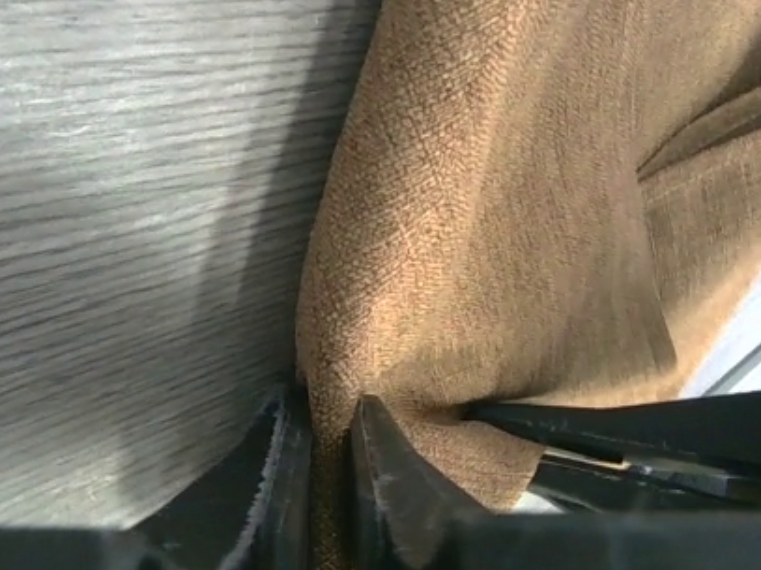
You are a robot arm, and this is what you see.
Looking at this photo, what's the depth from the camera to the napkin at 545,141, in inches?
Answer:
6.5 inches
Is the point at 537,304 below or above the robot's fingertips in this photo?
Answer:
above
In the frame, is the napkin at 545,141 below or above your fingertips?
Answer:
above
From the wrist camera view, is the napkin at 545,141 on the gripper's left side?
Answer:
no
